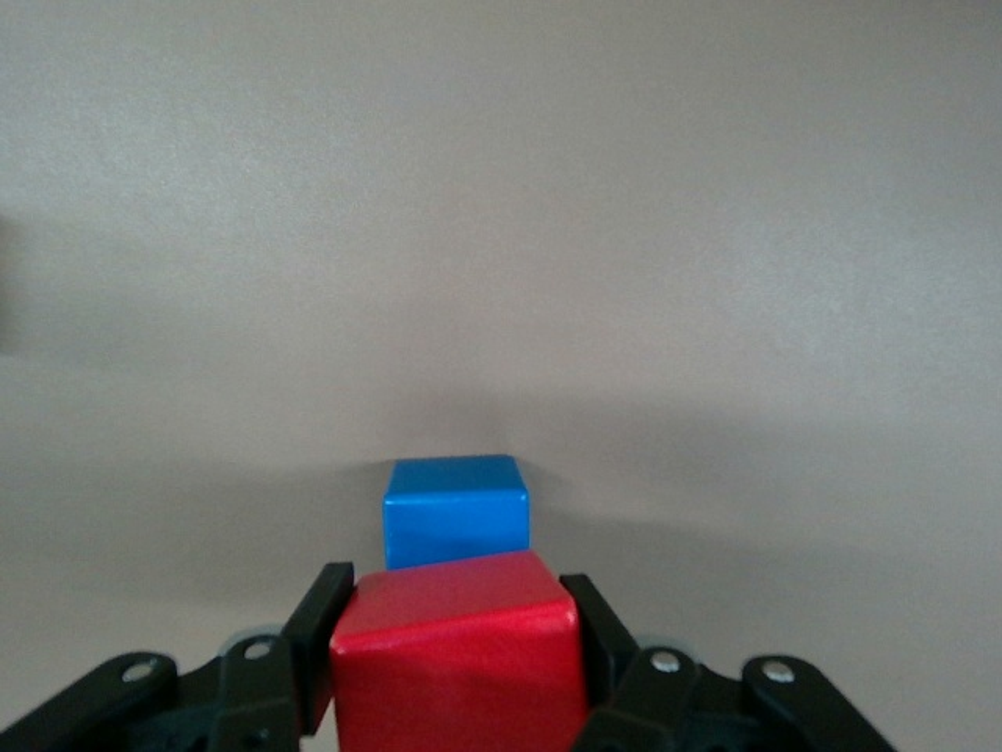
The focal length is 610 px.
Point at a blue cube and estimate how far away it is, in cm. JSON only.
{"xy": [456, 508], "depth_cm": 20.3}
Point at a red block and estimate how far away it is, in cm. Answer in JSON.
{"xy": [456, 649], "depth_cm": 12.6}
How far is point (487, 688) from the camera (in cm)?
12.7
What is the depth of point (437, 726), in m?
0.13
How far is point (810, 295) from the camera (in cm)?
25.3
